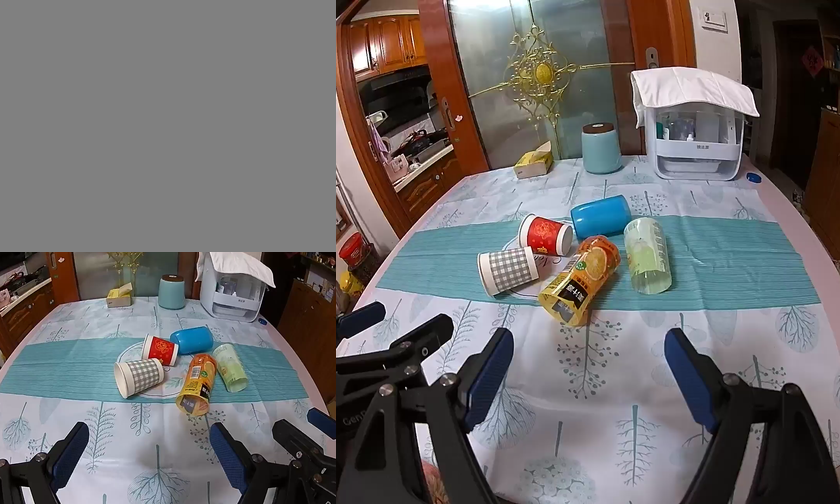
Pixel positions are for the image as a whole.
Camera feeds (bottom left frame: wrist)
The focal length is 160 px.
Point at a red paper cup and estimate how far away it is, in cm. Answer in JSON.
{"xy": [160, 350], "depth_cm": 35.2}
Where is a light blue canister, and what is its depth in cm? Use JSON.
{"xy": [170, 292], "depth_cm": 55.6}
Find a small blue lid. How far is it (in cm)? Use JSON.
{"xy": [263, 322], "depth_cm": 59.2}
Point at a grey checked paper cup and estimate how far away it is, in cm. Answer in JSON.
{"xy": [139, 377], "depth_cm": 29.7}
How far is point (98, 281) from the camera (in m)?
0.687
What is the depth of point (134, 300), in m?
0.690
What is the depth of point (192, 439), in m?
0.269
